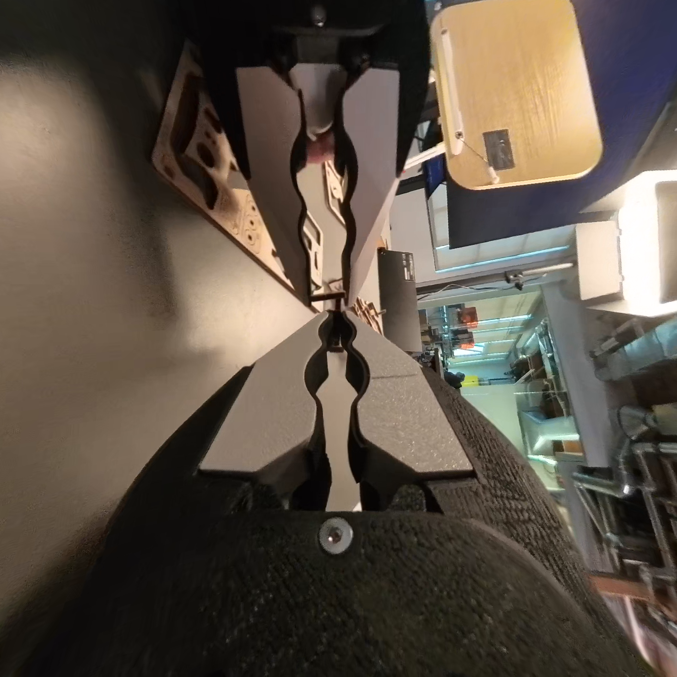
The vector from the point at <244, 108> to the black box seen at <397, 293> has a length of 56.3 cm.
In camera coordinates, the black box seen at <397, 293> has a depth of 65.3 cm.
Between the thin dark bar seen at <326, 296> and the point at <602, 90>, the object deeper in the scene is the point at <602, 90>.
